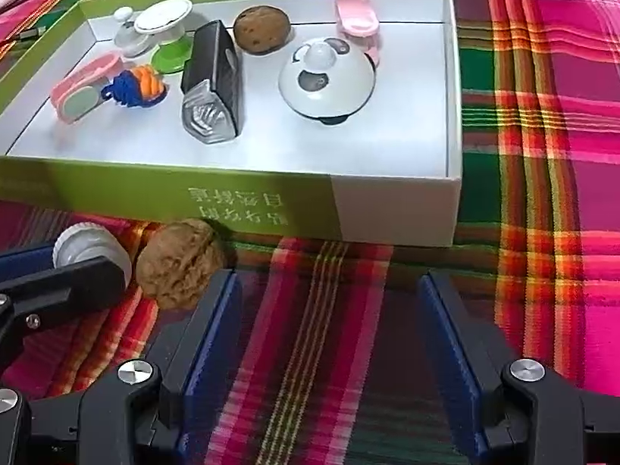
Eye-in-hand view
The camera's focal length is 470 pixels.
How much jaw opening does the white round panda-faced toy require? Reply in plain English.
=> Maybe 3.8 cm.
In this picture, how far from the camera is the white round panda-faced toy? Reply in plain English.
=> Looks like 19.6 cm.
